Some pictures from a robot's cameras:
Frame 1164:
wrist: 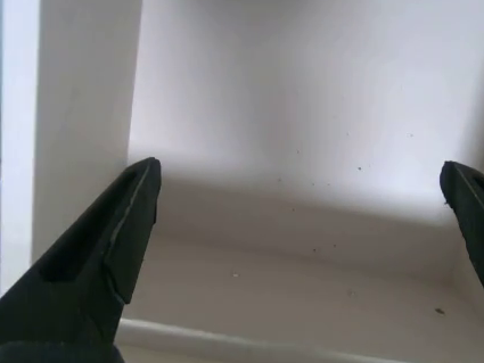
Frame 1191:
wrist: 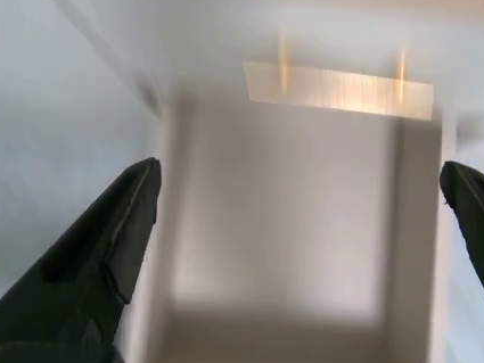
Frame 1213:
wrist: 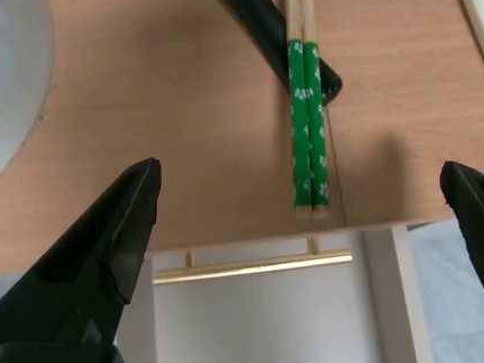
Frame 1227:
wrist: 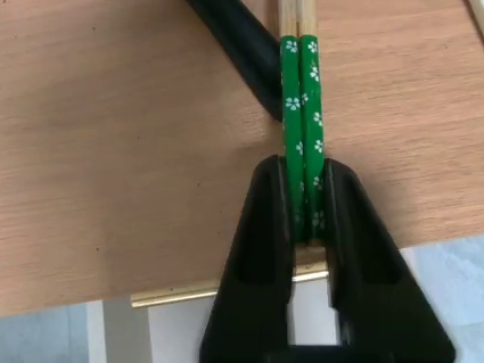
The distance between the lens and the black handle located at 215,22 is 6.0 inches.
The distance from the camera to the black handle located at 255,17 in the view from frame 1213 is 6.9 inches.
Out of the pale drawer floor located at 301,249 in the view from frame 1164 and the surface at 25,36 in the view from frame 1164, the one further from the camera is the pale drawer floor located at 301,249 in the view from frame 1164.
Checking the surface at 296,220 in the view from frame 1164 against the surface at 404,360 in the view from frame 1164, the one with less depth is the surface at 404,360 in the view from frame 1164.
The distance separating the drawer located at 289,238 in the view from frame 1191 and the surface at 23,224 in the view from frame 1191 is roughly 28.1 inches.
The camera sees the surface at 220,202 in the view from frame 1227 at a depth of 5.5 inches.
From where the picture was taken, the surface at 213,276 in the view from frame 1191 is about 20.1 inches away.
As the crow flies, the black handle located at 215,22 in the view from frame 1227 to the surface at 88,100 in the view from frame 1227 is 2.4 inches.
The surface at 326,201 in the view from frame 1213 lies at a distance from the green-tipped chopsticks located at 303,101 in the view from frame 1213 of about 1.7 inches.
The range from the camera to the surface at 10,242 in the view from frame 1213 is 6.4 inches.
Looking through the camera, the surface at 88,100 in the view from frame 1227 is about 6.2 inches away.
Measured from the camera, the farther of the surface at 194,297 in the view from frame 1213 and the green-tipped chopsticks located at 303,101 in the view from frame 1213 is the surface at 194,297 in the view from frame 1213.
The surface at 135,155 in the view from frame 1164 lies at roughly 12.8 inches from the camera.
